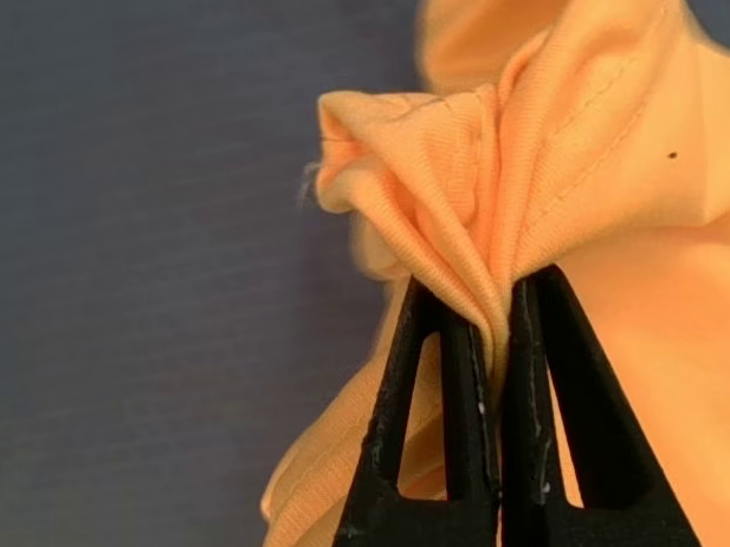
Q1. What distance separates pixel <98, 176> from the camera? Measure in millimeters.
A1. roughly 262 millimeters

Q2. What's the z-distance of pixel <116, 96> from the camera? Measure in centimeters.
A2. roughly 26.3 centimeters

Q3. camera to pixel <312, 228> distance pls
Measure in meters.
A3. roughly 0.252 meters

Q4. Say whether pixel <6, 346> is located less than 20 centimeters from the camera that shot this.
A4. nope

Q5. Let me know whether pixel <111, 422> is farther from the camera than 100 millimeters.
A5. yep

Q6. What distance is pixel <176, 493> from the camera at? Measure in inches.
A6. roughly 10.2 inches

